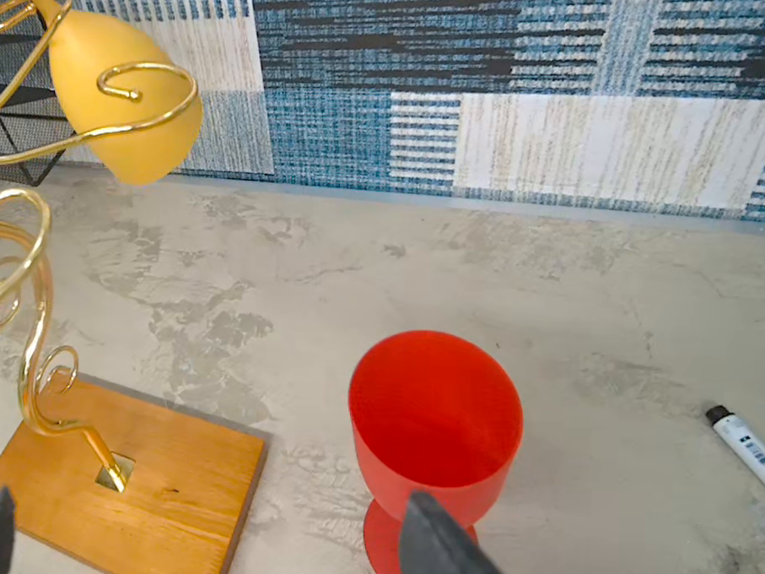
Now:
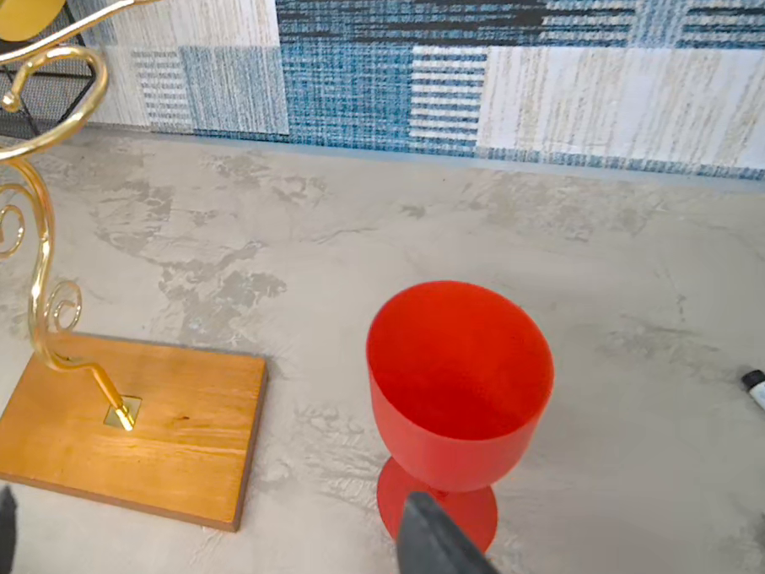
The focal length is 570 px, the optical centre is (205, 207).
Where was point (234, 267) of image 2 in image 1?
[223, 307]
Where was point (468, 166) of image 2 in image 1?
[446, 206]
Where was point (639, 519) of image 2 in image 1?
[613, 554]
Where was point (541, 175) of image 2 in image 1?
[515, 214]
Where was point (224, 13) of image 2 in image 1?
[210, 59]
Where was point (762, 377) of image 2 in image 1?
[724, 412]
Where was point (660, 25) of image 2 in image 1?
[620, 75]
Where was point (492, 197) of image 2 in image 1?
[470, 237]
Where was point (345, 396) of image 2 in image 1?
[331, 436]
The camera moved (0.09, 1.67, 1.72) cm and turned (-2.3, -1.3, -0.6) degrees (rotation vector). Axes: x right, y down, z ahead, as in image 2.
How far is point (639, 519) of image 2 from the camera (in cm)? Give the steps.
Match in image 1: (613, 554)
Lens distortion: small, but non-square pixels can throw off triangulation
Depth by eye ≈ 35.2 cm
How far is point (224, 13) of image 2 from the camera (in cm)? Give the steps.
Match in image 1: (210, 59)
Lens distortion: small, but non-square pixels can throw off triangulation
Depth by eye ≈ 63.8 cm
